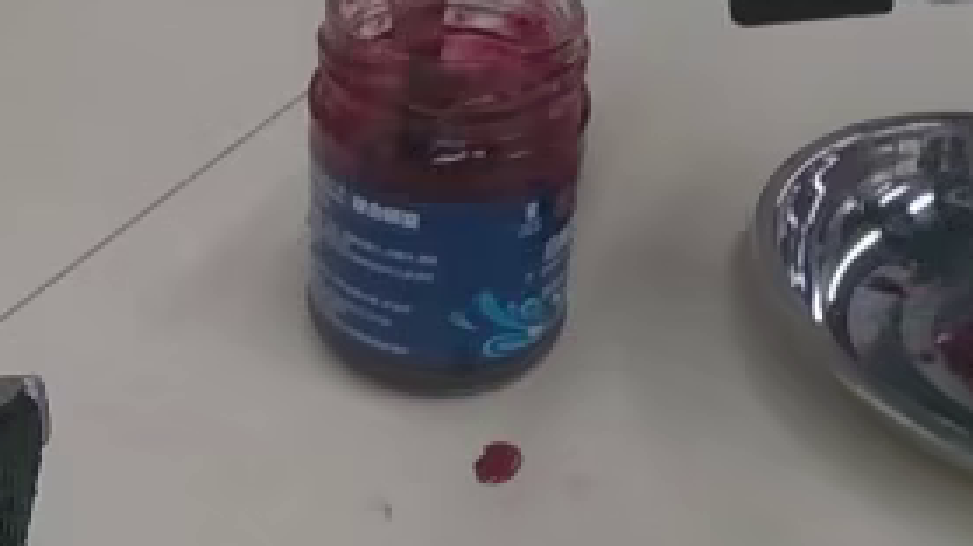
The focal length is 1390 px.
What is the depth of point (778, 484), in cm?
28.6
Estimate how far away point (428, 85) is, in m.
0.264
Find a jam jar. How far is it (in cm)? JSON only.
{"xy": [453, 75], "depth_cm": 26.4}
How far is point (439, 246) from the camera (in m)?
0.285
